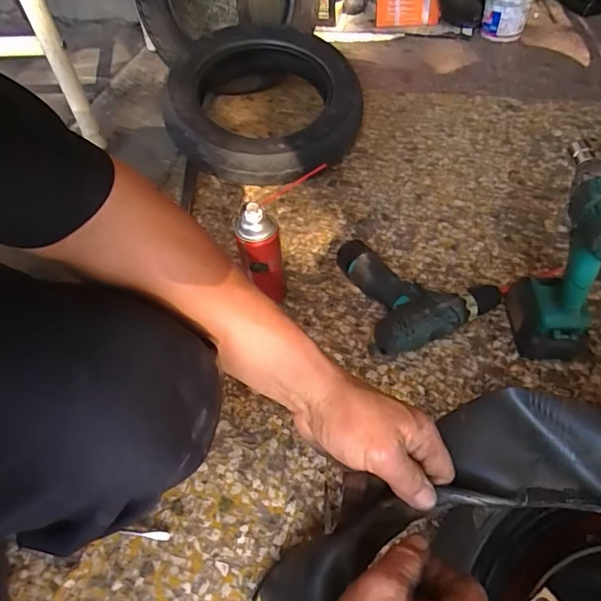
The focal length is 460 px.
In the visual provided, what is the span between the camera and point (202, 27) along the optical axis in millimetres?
1104

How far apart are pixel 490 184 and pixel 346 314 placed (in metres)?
0.39

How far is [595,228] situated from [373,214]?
38.9 centimetres

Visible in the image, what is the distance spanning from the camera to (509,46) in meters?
1.12

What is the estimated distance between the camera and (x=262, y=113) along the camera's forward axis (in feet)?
3.35

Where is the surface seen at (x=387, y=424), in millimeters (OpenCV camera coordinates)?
(57, 81, 303)

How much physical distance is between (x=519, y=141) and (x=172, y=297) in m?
0.84

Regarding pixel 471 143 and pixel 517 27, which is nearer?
pixel 471 143

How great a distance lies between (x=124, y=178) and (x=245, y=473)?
0.38 m

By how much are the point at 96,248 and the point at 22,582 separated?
41.6cm

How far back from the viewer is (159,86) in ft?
3.30

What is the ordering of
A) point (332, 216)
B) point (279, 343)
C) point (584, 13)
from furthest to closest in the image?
1. point (584, 13)
2. point (332, 216)
3. point (279, 343)

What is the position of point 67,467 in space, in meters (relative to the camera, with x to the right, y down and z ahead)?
(-0.115, 0.082, 0.227)

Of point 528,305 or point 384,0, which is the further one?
point 384,0

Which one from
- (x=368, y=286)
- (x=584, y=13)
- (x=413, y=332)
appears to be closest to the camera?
(x=413, y=332)

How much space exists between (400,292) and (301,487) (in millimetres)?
294

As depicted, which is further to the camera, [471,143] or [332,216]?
[471,143]

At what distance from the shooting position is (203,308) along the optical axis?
0.32 meters

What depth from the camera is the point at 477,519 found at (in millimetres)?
419

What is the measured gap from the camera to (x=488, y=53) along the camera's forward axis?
1.10 m

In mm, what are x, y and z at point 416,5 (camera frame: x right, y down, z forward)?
(297, -757, 1186)

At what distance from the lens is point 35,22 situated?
66.4 cm

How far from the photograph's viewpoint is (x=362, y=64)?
110.7 centimetres
